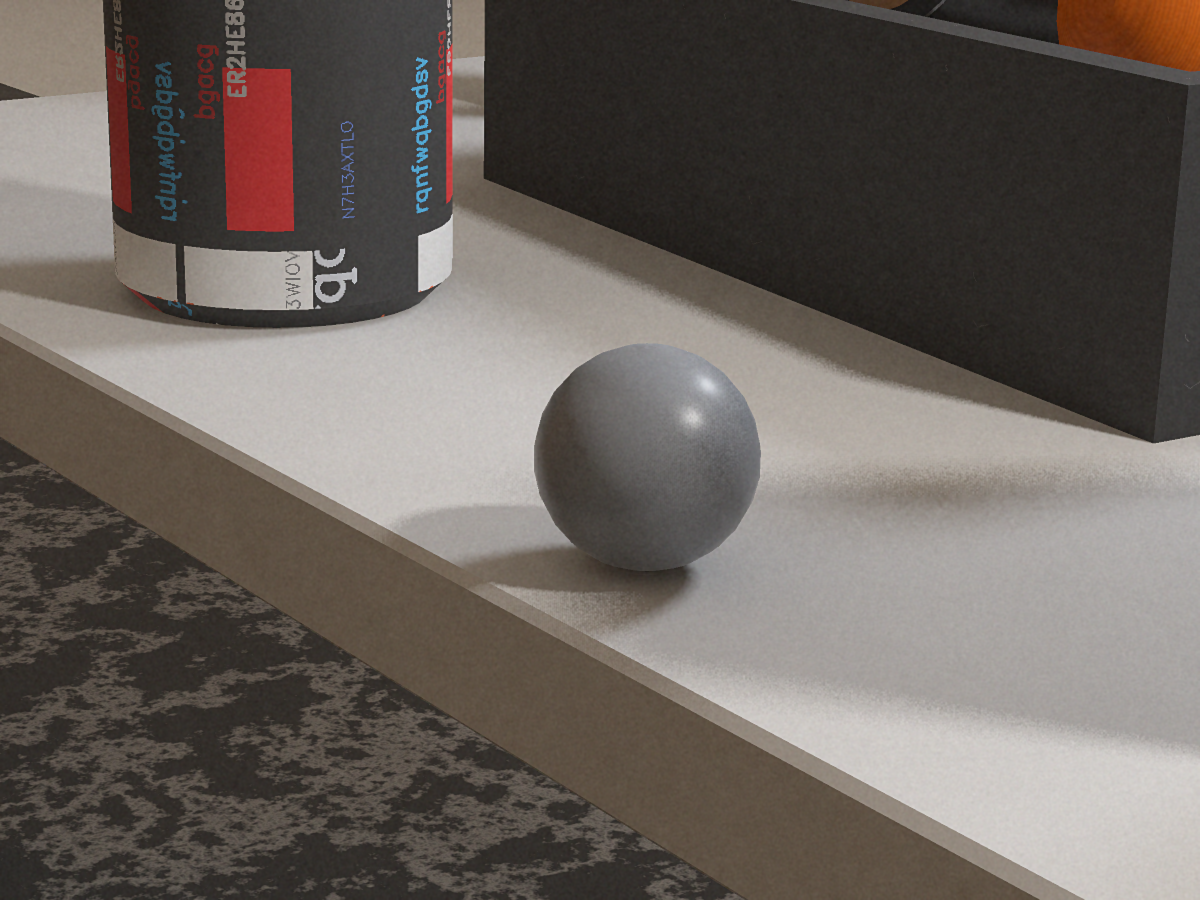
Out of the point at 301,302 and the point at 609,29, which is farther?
the point at 609,29

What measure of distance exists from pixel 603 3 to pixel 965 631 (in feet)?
1.031

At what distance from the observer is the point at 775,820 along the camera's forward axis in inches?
13.86

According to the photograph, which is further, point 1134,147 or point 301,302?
point 301,302

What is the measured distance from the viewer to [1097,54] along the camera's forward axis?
505 mm

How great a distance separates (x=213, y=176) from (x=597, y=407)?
0.185 metres

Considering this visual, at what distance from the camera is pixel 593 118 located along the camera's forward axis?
2.205ft

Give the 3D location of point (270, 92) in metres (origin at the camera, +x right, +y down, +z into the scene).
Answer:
(-0.076, -0.082, 0.540)

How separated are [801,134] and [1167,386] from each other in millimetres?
135

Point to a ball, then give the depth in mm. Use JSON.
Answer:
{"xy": [647, 457], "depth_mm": 392}

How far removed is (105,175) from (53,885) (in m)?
1.237

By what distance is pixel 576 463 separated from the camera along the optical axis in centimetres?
39.7

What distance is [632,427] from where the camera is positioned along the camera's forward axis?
39.3 cm

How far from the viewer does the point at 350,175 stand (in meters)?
0.552

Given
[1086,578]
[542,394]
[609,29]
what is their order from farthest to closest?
[609,29] > [542,394] > [1086,578]

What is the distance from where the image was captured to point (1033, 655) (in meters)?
0.383

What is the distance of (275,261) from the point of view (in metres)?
0.553

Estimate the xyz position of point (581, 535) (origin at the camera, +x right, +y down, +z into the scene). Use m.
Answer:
(-0.003, 0.015, 0.403)
